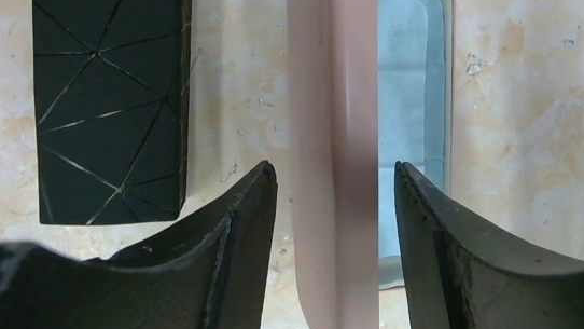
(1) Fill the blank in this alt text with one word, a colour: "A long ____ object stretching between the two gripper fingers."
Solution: Pink
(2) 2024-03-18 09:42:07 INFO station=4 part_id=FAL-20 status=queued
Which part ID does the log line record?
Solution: FAL-20
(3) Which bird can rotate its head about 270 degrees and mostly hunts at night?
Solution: An owl
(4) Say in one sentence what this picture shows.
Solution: Two dark gripper fingers are on either side of a long pink object, with a black line-patterned item to the left and a light blue tray-like item behind it to the right, on a mottled pale surface.
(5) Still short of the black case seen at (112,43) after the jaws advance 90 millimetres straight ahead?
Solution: no
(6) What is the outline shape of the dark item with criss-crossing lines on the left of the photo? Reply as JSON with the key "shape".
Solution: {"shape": "rectangle"}
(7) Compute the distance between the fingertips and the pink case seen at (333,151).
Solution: 18 millimetres
